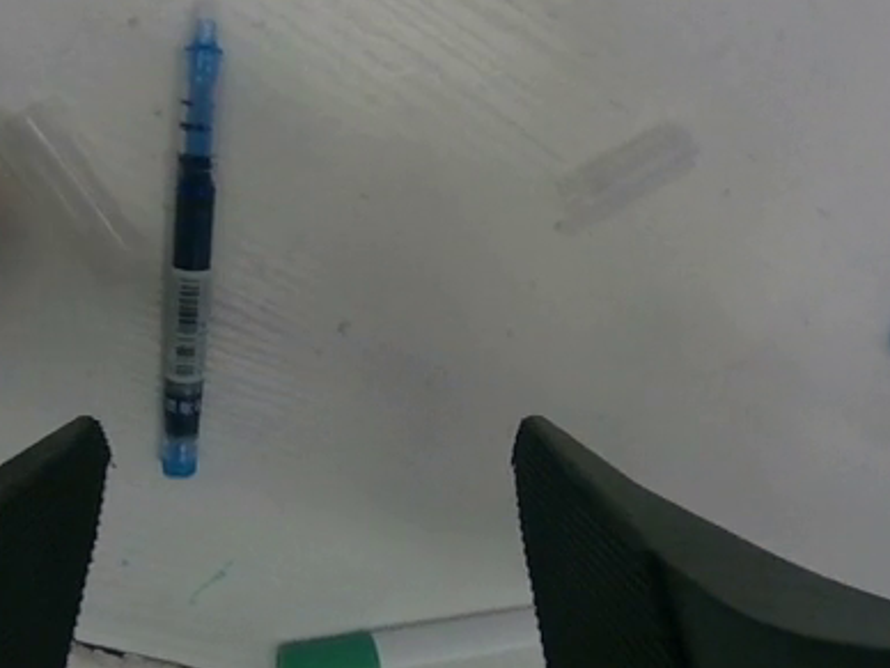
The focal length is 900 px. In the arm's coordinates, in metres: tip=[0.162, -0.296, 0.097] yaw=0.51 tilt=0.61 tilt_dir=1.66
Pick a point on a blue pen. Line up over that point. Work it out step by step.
Blue pen: at (186, 304)
Going straight down, the gripper lands at: (211, 334)
Gap right in the image ≈ -0.007 m
Gap up in the image ≈ 0.011 m
Image right, in the arm's axes = (cos(yaw), sin(yaw)) = (cos(0.51), sin(0.51)) = (0.873, 0.488)
Image up, in the arm's axes = (-sin(yaw), cos(yaw)) = (-0.488, 0.873)
Move = gap right × image right + gap up × image up = -0.007 × (0.873, 0.488) + 0.011 × (-0.488, 0.873) = (-0.011, 0.006) m
New position = tip + move = (0.162, -0.296) + (-0.011, 0.006) = (0.151, -0.290) m
Distance to move = √((-0.011)² + 0.006²) = 0.013 m
Lined up already (within 0.02 m)? 0.013 < 0.02, so yes
